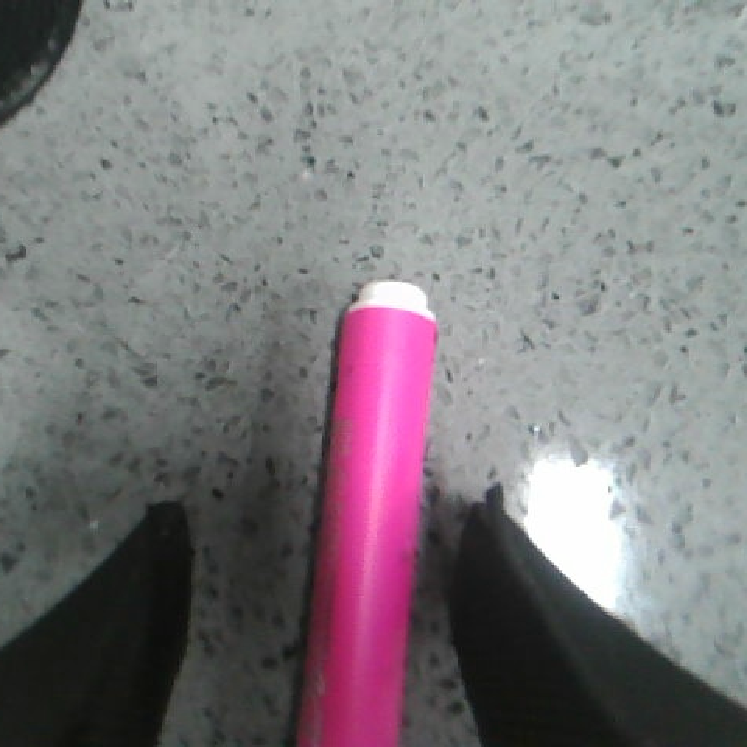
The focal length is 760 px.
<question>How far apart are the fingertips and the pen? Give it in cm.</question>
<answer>0.9</answer>
